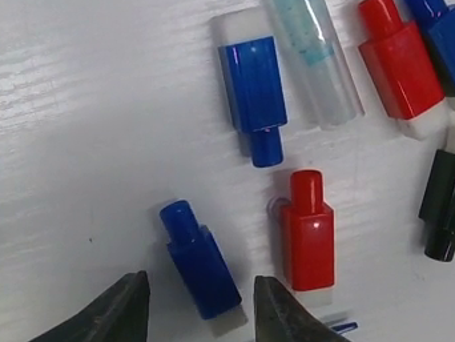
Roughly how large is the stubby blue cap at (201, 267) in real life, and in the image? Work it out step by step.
True span ≈ 3.5 cm
Edges: (170, 203), (224, 312)
Apparent span = √((224 - 170)² + (312 - 203)²) = 122 px
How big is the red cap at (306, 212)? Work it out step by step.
True span ≈ 3.5 cm
Edges: (305, 170), (310, 289)
Apparent span = √((310 - 305)² + (289 - 170)²) = 119 px
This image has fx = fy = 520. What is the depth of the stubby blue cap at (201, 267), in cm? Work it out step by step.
Depth = focal length · true span / apparent span = 520 · 3.5 / 122 = 14.9 cm
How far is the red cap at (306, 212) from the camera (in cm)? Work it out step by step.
Depth = focal length · true span / apparent span = 520 · 3.5 / 119 = 15.3 cm
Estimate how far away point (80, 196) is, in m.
0.142
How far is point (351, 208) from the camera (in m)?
0.159
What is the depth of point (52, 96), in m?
0.133
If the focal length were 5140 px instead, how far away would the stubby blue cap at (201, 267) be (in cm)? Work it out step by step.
Depth = focal length · true span / apparent span = 5140 · 3.5 / 122 = 147.5 cm
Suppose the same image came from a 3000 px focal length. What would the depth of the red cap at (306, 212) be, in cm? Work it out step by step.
Depth = focal length · true span / apparent span = 3000 · 3.5 / 119 = 88.2 cm
